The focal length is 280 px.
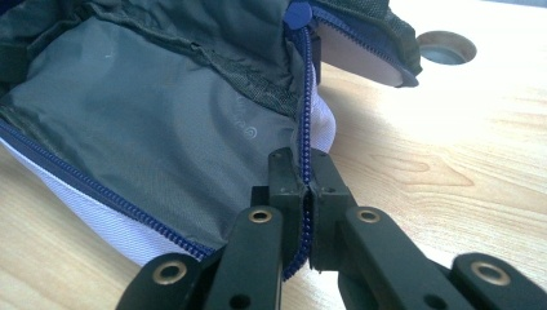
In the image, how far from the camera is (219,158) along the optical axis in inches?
5.61

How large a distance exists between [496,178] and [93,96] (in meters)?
0.252

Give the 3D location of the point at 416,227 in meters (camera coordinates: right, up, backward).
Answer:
(0.080, -0.041, -0.156)

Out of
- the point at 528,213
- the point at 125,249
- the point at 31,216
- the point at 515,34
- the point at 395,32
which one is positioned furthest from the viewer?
the point at 515,34

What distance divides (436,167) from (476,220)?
3.7 cm

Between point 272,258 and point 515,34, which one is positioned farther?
point 515,34

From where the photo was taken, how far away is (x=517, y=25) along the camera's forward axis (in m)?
0.248

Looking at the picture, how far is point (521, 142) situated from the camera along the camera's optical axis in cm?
18.1

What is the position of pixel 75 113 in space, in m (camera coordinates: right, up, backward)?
(-0.119, 0.025, -0.168)

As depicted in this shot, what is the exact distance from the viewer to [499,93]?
0.205 m

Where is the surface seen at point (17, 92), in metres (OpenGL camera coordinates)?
(-0.161, 0.039, -0.176)

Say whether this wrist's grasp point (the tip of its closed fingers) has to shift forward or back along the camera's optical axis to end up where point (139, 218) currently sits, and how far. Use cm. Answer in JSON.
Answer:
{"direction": "back", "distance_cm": 1.7}

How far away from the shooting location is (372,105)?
20.9 cm

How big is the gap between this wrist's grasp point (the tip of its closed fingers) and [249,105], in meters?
0.069

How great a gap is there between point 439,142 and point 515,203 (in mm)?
53

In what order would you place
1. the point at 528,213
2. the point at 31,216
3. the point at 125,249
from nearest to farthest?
the point at 125,249, the point at 528,213, the point at 31,216

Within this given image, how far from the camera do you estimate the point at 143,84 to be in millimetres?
174

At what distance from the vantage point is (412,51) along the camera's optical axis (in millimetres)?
148

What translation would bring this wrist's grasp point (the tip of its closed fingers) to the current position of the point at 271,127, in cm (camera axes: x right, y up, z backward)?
(-1.0, 2.2, -4.3)

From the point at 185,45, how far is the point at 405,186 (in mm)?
167

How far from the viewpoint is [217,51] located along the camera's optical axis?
0.184m

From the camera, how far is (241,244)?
61mm

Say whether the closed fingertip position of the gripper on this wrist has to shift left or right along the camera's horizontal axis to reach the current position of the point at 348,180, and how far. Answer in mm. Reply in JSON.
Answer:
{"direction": "right", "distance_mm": 39}

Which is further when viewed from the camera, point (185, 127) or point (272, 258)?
point (185, 127)

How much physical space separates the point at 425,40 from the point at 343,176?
16.9 cm

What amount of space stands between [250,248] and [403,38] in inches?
5.05

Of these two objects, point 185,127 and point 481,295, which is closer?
point 481,295
